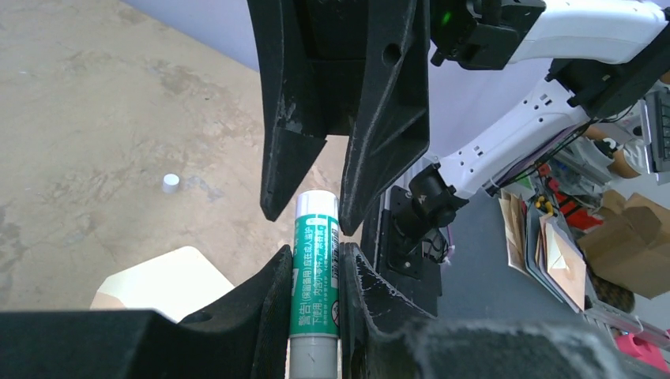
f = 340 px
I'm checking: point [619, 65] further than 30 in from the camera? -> no
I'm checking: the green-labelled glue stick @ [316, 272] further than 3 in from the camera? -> yes
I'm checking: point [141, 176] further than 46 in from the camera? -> no
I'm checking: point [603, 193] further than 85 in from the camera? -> no
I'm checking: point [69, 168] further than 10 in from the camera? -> yes
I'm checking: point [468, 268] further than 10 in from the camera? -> yes
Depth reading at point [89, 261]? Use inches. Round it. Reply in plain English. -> The camera depth at point [89, 261] is 15 in.
